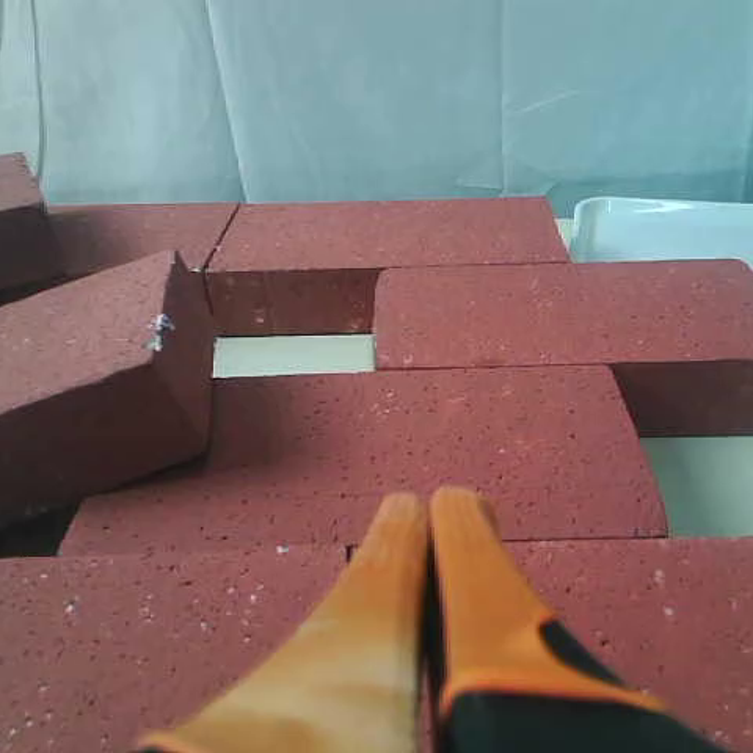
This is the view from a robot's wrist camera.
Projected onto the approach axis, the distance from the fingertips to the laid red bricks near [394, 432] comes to 22 cm.
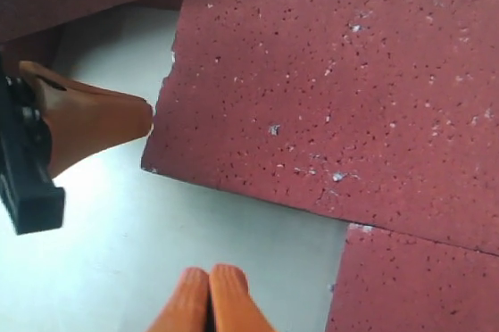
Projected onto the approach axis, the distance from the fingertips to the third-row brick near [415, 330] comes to 6 cm.
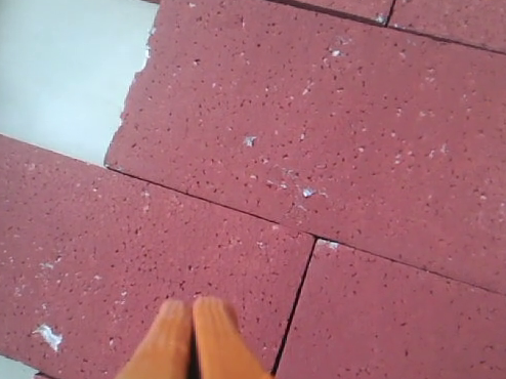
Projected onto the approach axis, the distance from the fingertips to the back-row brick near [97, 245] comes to 16 cm.
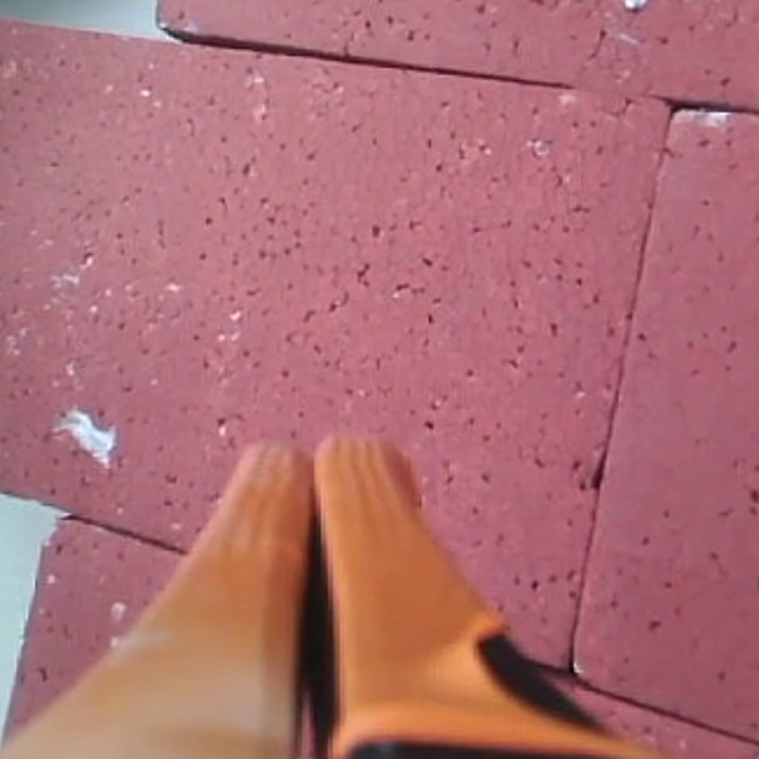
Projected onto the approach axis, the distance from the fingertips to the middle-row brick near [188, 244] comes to 16 cm.
